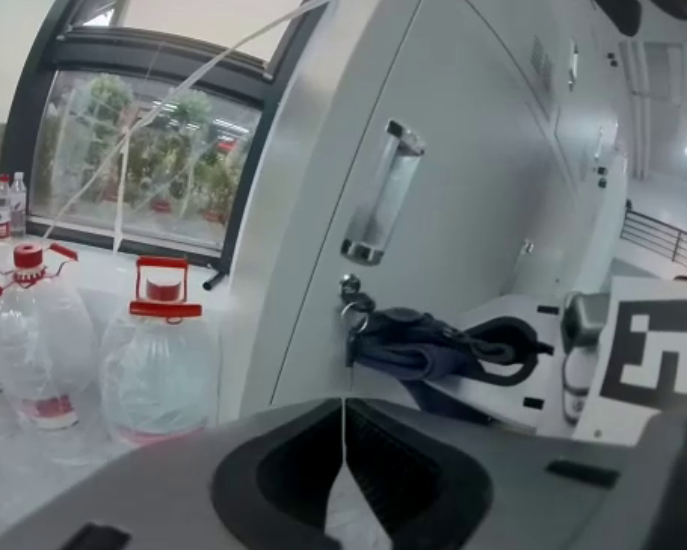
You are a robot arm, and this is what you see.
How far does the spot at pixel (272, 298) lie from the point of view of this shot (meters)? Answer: Close to 0.162 m.
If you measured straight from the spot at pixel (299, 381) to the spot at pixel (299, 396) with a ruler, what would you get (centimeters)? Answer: That's roughly 2.3 cm.
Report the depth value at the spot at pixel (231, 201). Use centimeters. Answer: Roughly 77.3 cm from the viewpoint.
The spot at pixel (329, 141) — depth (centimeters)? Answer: Looks like 13.8 cm.
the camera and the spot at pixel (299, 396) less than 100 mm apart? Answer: No.
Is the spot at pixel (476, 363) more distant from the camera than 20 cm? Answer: No.
